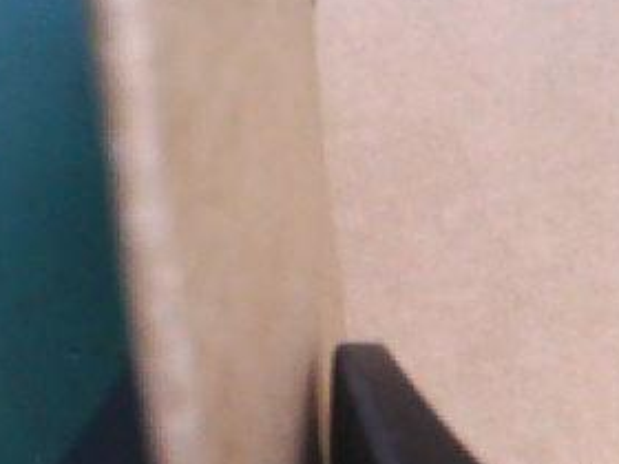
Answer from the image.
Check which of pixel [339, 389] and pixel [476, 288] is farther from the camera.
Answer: pixel [476, 288]
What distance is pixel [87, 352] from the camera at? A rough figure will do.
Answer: 7 in
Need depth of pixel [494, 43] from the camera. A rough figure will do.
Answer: 6 in
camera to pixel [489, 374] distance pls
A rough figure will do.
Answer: 7 in
